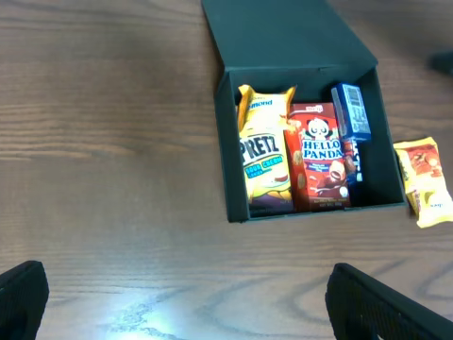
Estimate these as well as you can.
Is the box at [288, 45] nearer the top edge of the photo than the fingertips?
Yes.
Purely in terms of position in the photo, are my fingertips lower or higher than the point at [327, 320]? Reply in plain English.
In the photo, the fingertips appear higher than the point at [327, 320].
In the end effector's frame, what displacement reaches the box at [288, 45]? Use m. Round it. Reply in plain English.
It needs 0.14 m to the right, 0.04 m up and 0.36 m forward.
